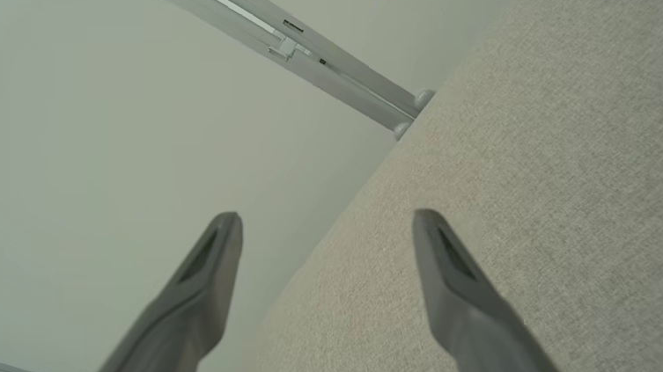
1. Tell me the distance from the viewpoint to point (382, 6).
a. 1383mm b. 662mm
b. 662mm
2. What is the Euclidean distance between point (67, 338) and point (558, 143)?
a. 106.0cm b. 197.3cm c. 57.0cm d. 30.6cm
a. 106.0cm
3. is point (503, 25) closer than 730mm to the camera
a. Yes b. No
a. Yes
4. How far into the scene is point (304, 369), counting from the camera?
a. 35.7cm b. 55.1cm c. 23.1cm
a. 35.7cm
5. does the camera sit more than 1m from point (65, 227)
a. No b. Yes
a. No
